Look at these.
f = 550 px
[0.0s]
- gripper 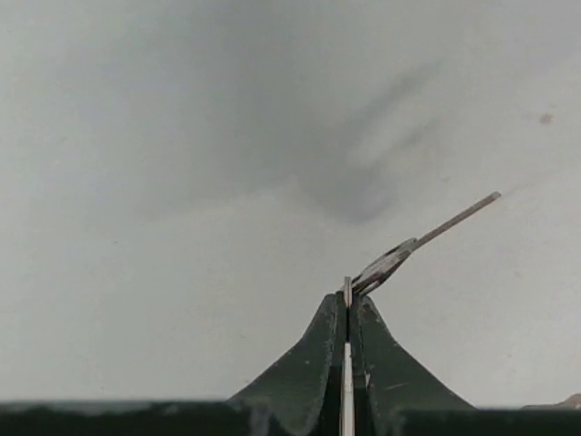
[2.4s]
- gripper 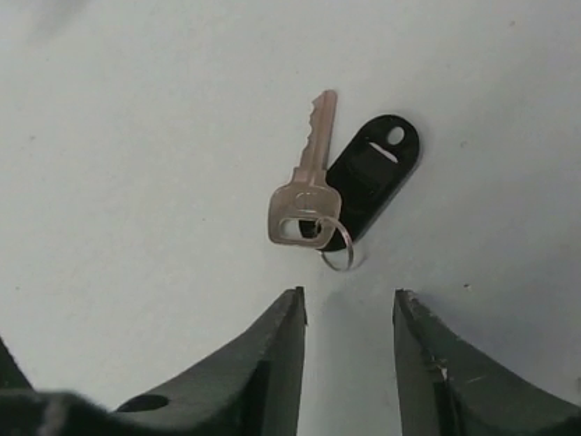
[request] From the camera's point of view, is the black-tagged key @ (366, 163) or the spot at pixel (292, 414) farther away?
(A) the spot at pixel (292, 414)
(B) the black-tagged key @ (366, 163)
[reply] B
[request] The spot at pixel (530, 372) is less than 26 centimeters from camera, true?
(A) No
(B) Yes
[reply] B
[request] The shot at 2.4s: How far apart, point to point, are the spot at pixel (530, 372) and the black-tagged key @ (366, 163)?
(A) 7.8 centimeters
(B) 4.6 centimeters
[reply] A
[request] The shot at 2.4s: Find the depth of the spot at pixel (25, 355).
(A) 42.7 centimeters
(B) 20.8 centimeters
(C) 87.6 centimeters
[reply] B
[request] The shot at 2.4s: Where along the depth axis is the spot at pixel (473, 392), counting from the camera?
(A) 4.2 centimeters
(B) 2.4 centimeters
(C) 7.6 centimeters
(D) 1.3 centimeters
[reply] C
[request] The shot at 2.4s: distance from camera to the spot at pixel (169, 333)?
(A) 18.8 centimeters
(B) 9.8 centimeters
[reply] A
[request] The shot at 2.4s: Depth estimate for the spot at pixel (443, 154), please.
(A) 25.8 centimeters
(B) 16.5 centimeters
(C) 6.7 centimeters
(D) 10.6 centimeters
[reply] B
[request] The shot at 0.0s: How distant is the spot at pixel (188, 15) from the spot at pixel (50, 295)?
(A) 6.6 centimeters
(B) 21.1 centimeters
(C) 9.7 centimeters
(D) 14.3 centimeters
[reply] C
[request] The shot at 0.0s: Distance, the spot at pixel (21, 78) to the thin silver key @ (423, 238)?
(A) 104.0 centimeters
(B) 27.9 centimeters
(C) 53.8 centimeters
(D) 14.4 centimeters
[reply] D
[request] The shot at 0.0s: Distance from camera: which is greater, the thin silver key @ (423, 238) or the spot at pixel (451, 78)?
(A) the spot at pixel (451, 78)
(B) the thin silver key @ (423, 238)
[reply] B
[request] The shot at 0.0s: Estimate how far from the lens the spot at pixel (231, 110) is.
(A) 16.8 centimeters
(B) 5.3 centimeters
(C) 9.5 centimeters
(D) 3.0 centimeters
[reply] A
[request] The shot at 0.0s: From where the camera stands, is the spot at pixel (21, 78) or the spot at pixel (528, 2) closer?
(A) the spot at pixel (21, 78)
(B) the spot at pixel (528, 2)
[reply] A
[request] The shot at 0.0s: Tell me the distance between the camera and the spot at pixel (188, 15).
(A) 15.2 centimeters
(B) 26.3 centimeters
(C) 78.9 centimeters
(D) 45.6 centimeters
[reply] A
